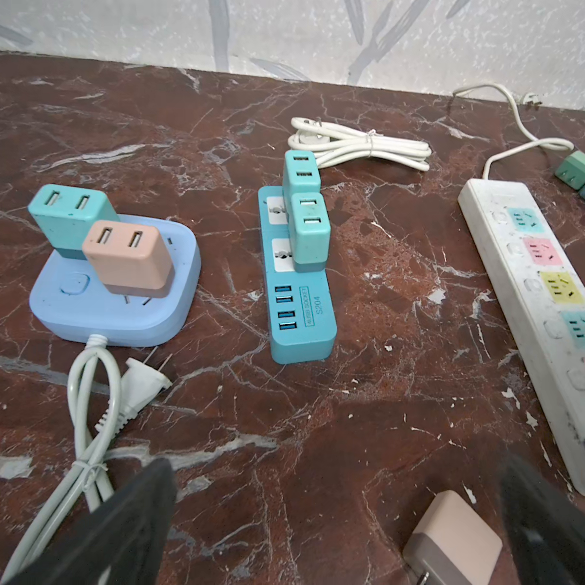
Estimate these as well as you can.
- Give the horizontal offset in the image from the fingertips to the plug at (67, 210). Give it in mm. Tell me briefly.
- Just about 171mm left.
- Give the horizontal offset in the image from the fingertips to the blue power strip at (304, 330). Give it in mm. Tell me briefly.
- Just about 22mm left.
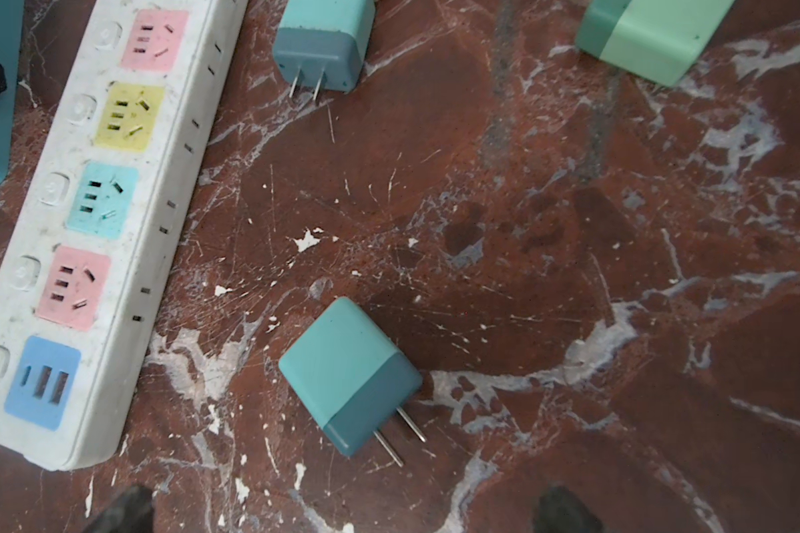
- Give the horizontal offset in the image from the fingertips to the light blue socket block at (344, 366). Give it in mm. Tell me briefly.
- Just about 4mm right.
- Give the horizontal offset in the image from the fingertips to the white power strip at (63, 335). Give it in mm. Tell me briefly.
- Just about 126mm left.
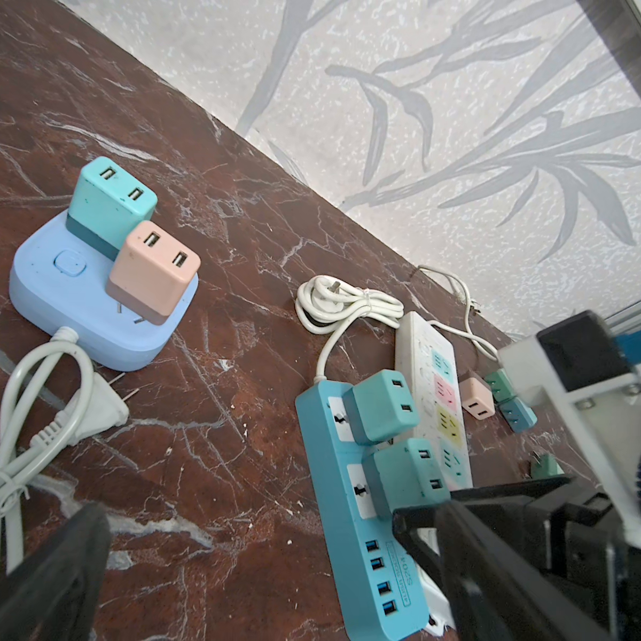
- Give the horizontal offset in the image from the fingertips to the teal plug at (378, 404). Give it in mm. Tell me briefly.
- Just about 81mm right.
- Give the horizontal offset in the image from the fingertips to the blue power strip at (382, 602). Give it in mm. Tell me briefly.
- Just about 70mm right.
